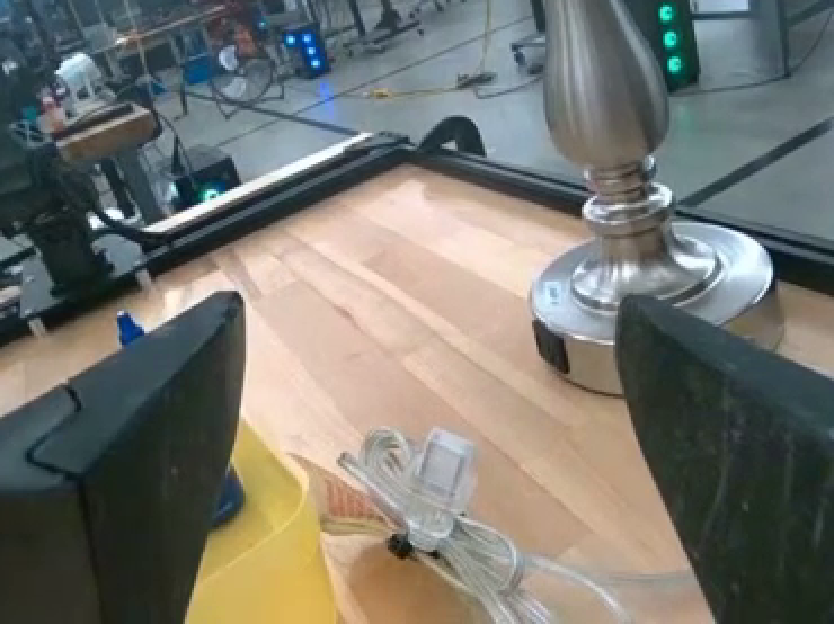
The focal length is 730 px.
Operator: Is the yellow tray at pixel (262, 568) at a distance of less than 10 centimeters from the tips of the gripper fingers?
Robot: No.
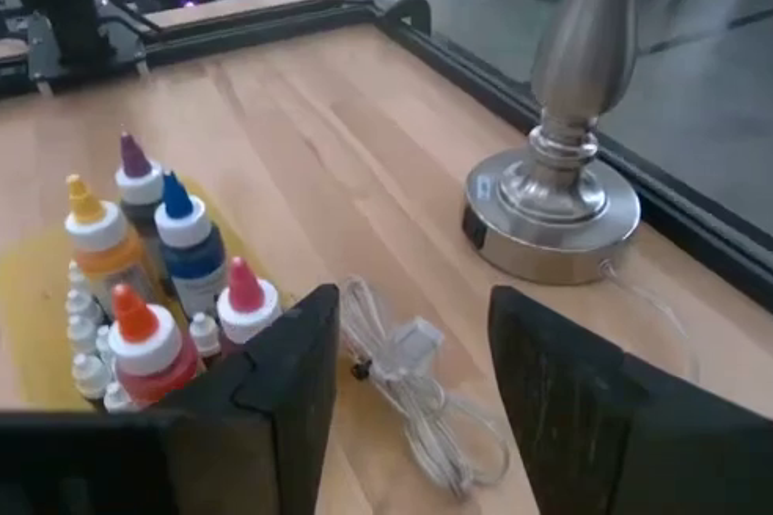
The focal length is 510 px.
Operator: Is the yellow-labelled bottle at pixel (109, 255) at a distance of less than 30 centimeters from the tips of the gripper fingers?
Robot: Yes.
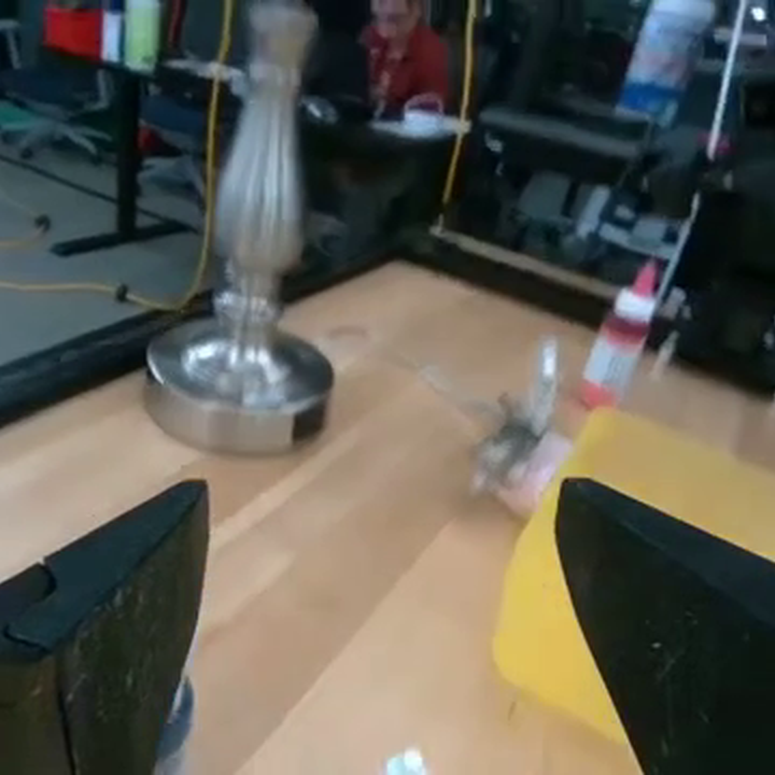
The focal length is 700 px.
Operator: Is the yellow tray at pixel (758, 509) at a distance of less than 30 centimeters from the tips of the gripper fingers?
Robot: No.
